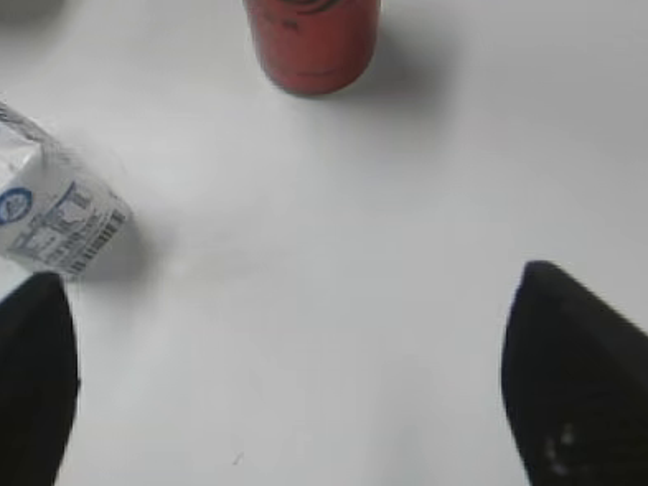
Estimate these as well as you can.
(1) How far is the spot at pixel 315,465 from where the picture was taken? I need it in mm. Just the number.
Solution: 330
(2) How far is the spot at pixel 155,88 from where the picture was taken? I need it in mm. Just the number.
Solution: 358
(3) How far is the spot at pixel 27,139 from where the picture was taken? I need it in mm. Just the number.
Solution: 250
